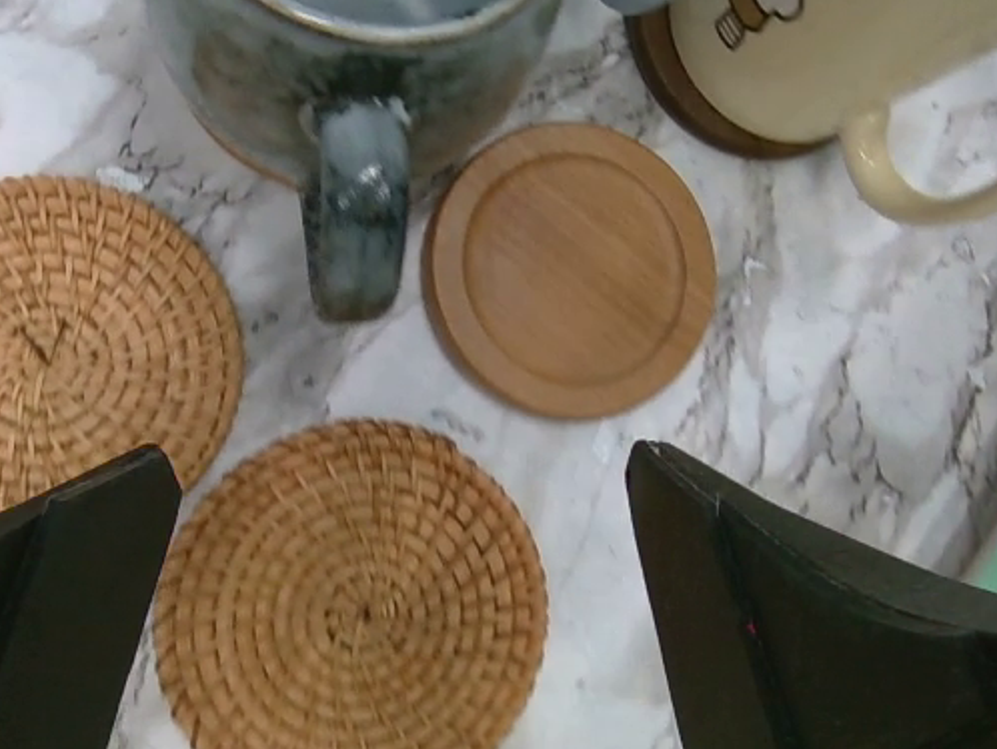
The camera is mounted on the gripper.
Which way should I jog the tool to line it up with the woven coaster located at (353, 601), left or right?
left
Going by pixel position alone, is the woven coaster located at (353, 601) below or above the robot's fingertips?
below
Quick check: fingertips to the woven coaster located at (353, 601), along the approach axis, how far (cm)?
0.6cm
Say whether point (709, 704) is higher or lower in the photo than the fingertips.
lower
